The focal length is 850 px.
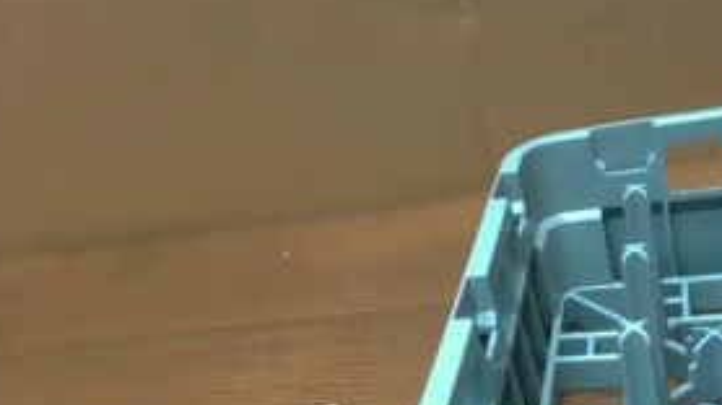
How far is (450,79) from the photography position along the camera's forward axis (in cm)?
61.2

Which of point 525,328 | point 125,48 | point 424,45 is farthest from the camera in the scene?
point 125,48

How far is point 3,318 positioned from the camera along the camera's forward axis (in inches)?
26.35

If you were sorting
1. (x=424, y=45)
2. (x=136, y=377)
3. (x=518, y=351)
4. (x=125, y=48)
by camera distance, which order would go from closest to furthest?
(x=518, y=351) < (x=136, y=377) < (x=424, y=45) < (x=125, y=48)

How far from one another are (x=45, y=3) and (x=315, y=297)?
333 mm

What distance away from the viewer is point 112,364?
547mm

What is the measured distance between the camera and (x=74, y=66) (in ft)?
2.289

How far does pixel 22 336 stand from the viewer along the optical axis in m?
0.627

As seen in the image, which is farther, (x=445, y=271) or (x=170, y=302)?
(x=170, y=302)

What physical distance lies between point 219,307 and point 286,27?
21.1 centimetres

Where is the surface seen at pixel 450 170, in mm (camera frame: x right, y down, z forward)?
(68, -23, 642)

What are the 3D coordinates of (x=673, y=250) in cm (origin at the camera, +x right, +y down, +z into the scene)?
(15.8, 2.5, 42.3)

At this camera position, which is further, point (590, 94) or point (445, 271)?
point (590, 94)

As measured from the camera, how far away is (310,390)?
0.455 metres

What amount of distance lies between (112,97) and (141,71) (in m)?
0.038

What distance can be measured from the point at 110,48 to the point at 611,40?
1.251 feet

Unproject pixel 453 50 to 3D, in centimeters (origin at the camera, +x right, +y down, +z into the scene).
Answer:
(6.5, -10.5, 60.3)

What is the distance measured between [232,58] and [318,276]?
18.8 centimetres

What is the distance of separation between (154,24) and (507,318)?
430 millimetres

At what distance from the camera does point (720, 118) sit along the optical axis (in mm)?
385

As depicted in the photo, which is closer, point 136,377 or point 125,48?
point 136,377

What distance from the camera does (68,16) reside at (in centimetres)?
67.8

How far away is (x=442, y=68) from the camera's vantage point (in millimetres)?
611
